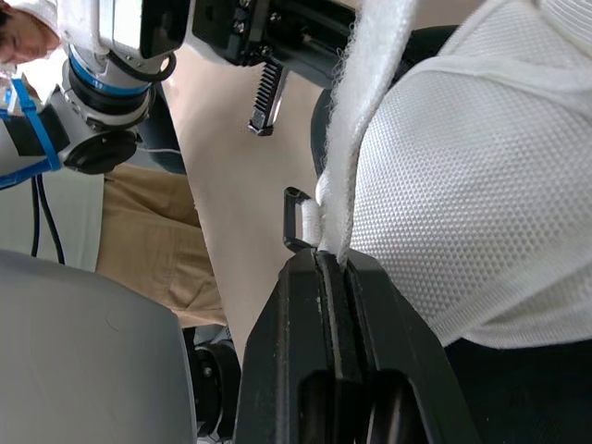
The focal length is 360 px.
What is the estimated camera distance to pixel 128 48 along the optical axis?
6.01 inches

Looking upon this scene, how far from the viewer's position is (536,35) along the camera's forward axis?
0.345 ft

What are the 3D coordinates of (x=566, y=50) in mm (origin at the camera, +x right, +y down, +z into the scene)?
(74, -48, 98)

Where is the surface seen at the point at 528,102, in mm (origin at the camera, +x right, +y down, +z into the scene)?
(62, -32, 95)

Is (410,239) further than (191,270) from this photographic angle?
No

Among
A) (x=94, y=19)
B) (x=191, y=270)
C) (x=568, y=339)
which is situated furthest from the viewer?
(x=191, y=270)

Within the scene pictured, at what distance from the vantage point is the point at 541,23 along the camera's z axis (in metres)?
0.11

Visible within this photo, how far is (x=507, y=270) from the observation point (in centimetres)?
8.2

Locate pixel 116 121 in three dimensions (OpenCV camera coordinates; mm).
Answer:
(-144, -80, 282)

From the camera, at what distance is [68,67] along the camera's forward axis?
0.25 meters

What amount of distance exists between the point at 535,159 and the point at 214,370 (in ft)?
1.04

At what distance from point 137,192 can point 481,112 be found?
0.76 metres

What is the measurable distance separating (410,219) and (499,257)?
0.087 ft

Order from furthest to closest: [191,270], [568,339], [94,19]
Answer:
[191,270] > [94,19] > [568,339]

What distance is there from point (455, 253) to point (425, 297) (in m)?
0.01

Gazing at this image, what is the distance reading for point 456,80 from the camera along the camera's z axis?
11.3 centimetres

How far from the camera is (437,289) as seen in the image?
0.09 metres

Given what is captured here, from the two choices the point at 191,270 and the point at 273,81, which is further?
the point at 191,270

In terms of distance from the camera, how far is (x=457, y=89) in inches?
4.40

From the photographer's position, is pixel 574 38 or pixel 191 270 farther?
pixel 191 270

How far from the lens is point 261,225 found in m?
0.23

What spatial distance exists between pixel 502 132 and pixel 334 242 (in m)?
0.06
